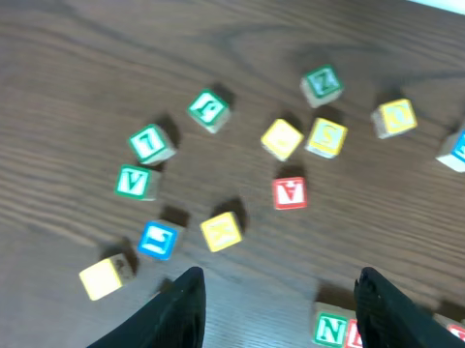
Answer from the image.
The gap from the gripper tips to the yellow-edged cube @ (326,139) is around 0.233 m.
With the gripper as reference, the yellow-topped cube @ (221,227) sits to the left.
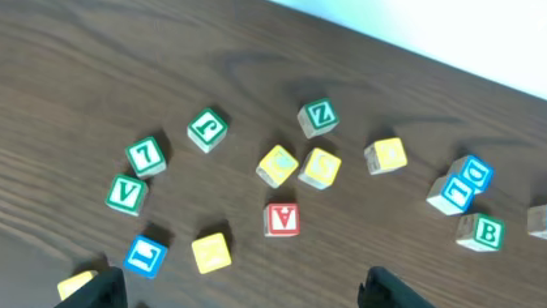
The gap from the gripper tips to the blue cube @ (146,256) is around 0.312 m.
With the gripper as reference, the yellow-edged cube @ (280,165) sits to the right.
